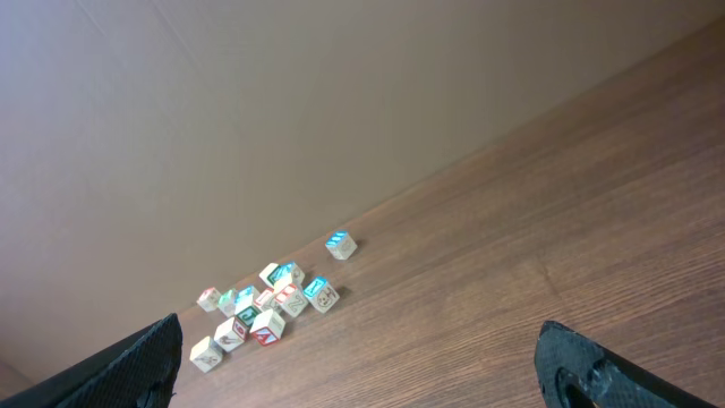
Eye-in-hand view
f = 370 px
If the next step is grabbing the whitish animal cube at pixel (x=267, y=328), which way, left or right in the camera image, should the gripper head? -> Left.
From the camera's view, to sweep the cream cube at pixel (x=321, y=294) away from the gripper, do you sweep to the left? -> Yes.
